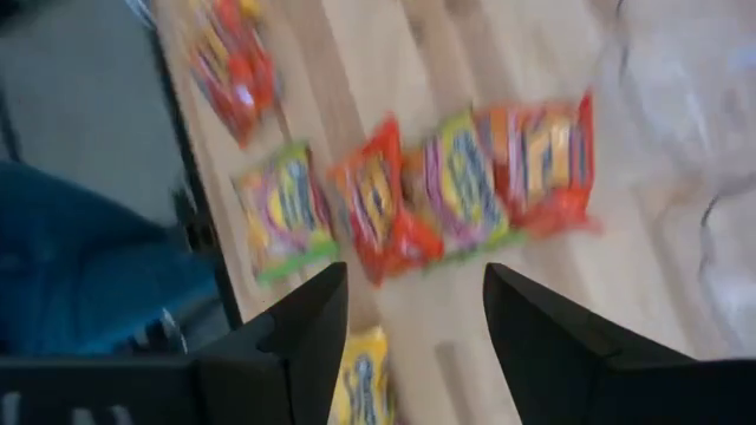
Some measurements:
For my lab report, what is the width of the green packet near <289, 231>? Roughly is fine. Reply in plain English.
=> I'd say 9 centimeters.
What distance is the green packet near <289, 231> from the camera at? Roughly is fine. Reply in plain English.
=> Depth: 43 centimeters.
